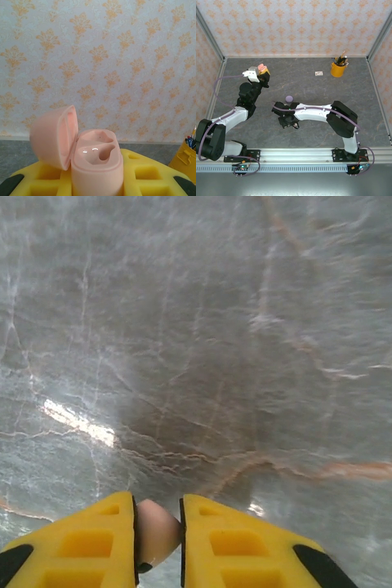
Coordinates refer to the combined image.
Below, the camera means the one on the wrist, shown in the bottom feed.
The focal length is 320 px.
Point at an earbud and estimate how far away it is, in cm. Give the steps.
Location: (157, 526)
Edge pixels: (158, 505), (158, 563)
Size in pixels = 563 - 505 = 58 px
Actual size ≈ 1.7 cm
Depth = focal length * actual size / size in pixels = 320 * 1.7 / 58 = 9.4 cm
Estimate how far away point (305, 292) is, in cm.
8.5
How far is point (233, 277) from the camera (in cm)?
8.6
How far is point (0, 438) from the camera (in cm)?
10.6
